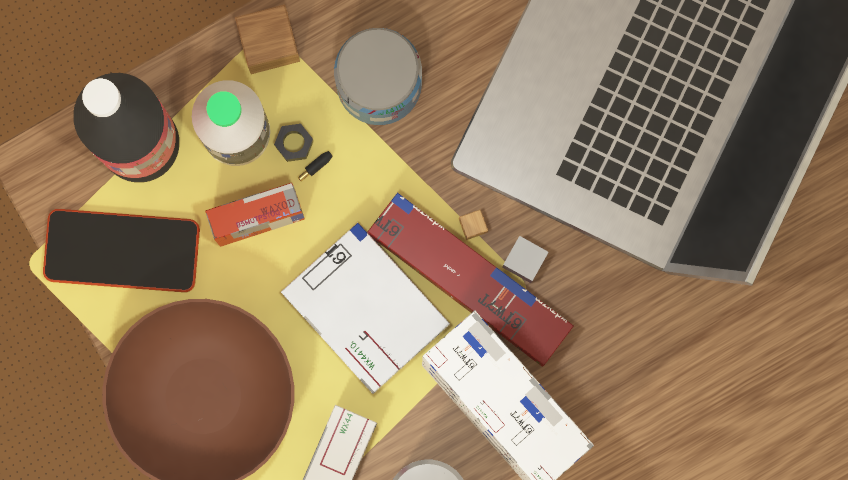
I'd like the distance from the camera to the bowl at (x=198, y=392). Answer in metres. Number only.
2.39
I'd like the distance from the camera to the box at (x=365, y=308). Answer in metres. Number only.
2.37
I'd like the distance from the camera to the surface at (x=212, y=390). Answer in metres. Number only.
2.39
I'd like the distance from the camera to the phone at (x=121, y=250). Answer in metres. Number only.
2.39
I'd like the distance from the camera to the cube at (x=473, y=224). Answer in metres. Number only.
2.38
